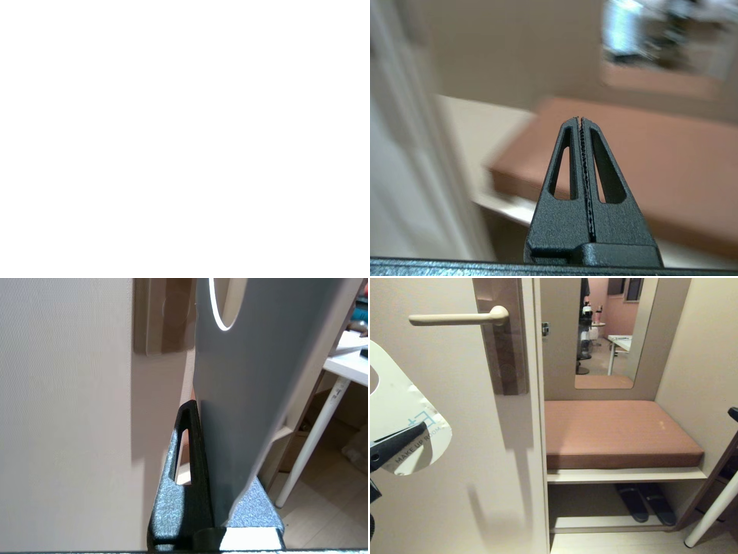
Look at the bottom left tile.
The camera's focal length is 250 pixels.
(1) Not the pixel distance, the real one: how far is pixel x=338, y=522 from pixel x=172, y=313? I need it in cm.
Solution: They're about 132.4 cm apart.
(2) I need to know which of pixel x=111, y=484 and pixel x=85, y=464 is farther from the camera.
Solution: Pixel x=111, y=484 is the more distant one.
(3) Pixel x=138, y=383 is how far from the camera? I need it in cm.
Solution: It's roughly 31.0 cm from the lens.
(4) Quick check: how far is pixel x=85, y=464 from pixel x=111, y=484? I need it in cm.
Solution: Close to 6.8 cm.
(5) Quick one: pixel x=172, y=313 nearer the lens than pixel x=363, y=467?
Solution: yes
(6) Find how much deeper pixel x=338, y=522 is than pixel x=328, y=358 in this image. I need it in cm.
Solution: That's about 34.6 cm.
(7) How distant is pixel x=328, y=358 from pixel x=363, y=467? I need it in cm.
Solution: It comes to 103.1 cm.
